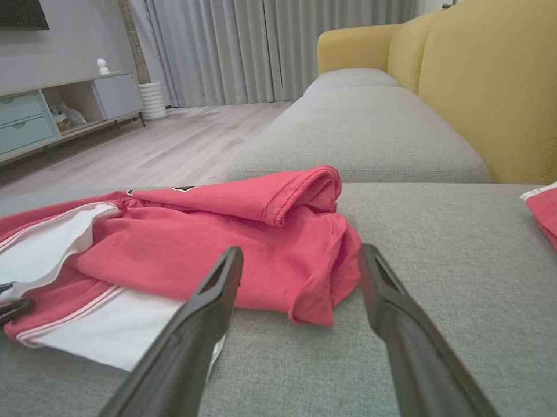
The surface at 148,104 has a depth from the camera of 309.0 centimetres.
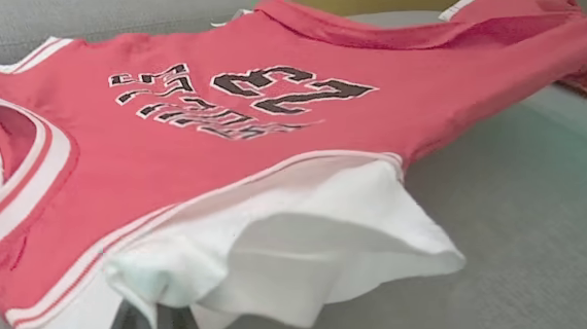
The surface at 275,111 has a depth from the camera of 33.3 centimetres.
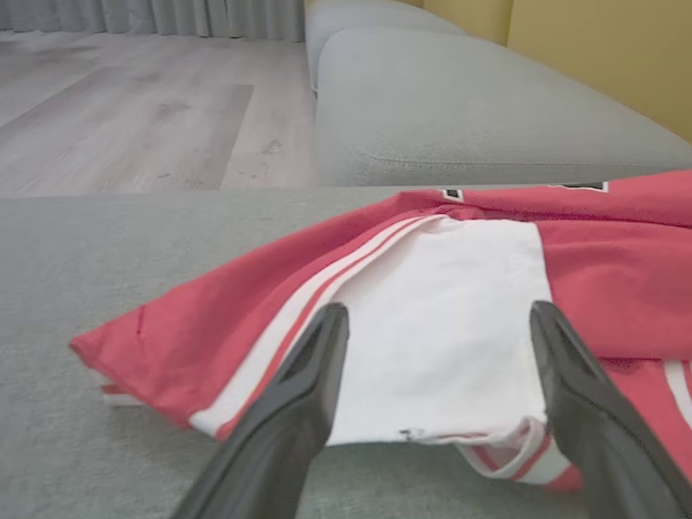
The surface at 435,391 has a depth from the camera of 16.2 centimetres.
